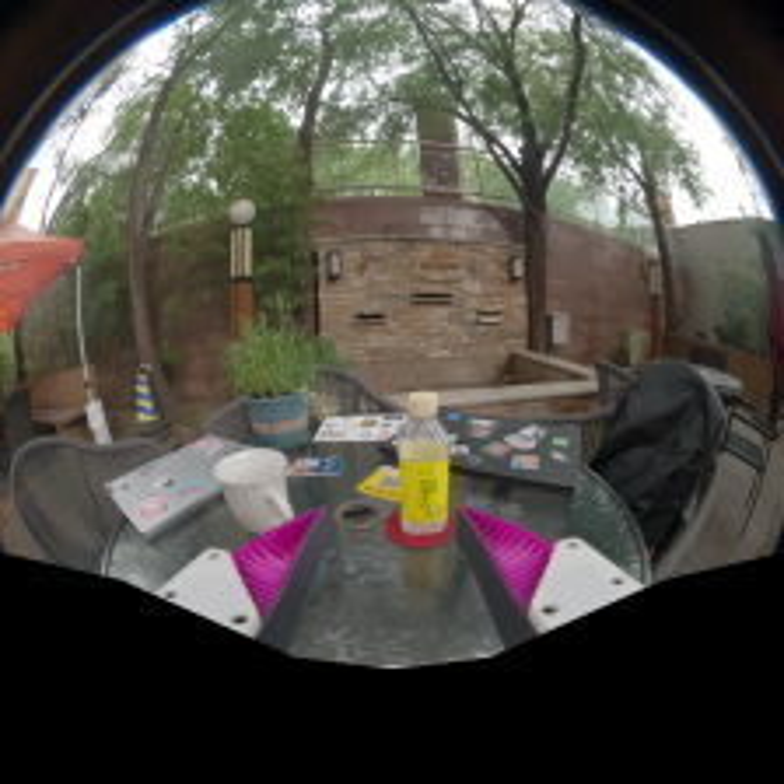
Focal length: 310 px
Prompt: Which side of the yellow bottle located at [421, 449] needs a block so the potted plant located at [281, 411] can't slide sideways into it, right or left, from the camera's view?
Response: left

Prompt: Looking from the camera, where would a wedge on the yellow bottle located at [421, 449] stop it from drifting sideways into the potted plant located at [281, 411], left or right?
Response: left

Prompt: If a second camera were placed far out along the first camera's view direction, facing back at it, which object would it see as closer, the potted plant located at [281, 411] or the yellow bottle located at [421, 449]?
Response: the potted plant

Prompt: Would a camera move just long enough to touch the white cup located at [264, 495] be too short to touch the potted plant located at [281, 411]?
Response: yes

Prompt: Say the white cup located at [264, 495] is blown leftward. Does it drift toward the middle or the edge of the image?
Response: the edge

